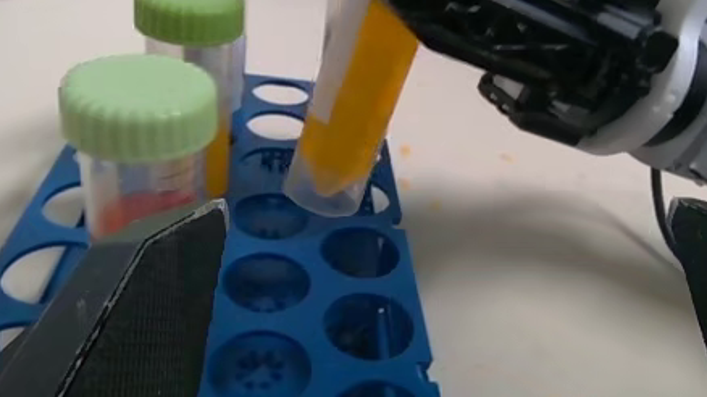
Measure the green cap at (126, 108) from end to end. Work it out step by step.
Actual size ≈ 3.4 cm
Edges: (60, 108), (217, 108)
Apparent size = 217 − 60 = 157 px
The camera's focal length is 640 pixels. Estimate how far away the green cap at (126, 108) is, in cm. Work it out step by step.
Distance from the camera = focal length × actual size ÷ apparent size = 640 × 3.4 ÷ 157 = 13.9 cm
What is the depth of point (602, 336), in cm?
26.9
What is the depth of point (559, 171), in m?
0.386
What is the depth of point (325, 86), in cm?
22.2
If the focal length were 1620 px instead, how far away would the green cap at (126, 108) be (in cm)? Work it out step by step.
Distance from the camera = focal length × actual size ÷ apparent size = 1620 × 3.4 ÷ 157 = 35.1 cm
